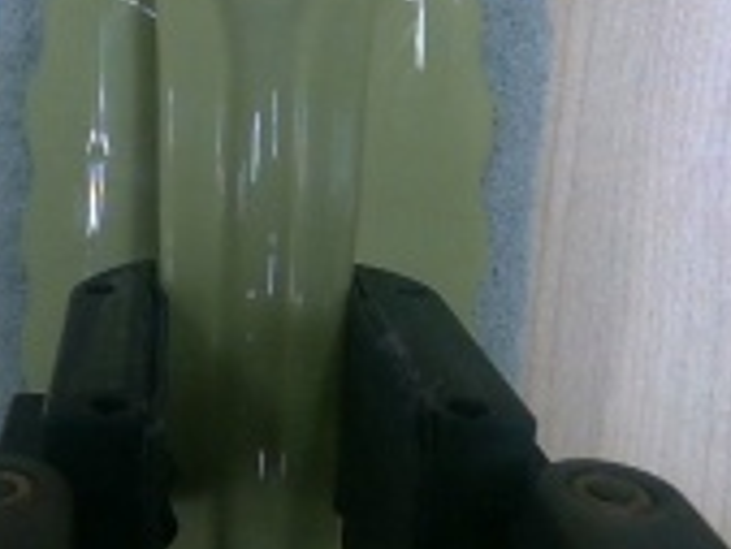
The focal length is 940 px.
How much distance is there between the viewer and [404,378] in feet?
0.279

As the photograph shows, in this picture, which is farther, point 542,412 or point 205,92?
point 542,412

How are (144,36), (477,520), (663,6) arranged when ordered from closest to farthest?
(477,520) → (144,36) → (663,6)

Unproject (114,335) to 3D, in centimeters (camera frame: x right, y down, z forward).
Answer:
(-2.4, 0.6, 8.7)

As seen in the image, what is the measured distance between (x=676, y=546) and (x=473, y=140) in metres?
0.060

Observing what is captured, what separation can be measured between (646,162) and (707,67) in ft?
0.064

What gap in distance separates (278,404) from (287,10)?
4.1 cm

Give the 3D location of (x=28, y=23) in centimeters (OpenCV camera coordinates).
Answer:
(-4.2, -3.2, 11.5)

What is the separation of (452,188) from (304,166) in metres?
0.026

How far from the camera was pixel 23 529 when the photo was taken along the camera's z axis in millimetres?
65

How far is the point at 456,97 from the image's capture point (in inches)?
4.58

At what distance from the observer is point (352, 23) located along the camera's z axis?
3.95 inches

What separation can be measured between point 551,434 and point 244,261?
0.377ft

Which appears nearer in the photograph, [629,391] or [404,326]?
[404,326]

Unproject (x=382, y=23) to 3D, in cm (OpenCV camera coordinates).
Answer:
(0.1, -2.8, 10.9)

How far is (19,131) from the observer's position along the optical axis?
0.117m

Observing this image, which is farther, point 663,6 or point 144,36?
point 663,6

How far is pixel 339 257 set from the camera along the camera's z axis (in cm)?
10.1

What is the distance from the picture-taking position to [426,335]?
93mm

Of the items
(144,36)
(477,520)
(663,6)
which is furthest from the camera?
(663,6)

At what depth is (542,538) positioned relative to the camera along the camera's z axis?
0.075m

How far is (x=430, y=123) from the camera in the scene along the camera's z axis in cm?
11.5

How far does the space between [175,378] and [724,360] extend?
129mm
